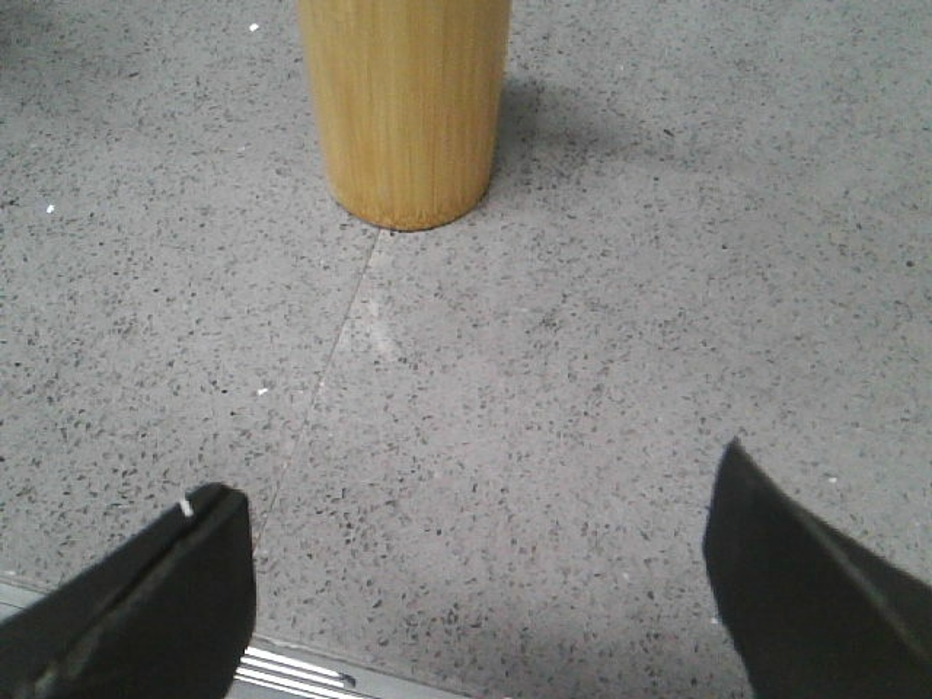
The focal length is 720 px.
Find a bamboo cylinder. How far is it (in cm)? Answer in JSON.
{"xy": [405, 72], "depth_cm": 25.5}
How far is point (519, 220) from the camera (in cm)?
33.3
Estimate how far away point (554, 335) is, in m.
0.300
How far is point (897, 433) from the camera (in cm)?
28.2
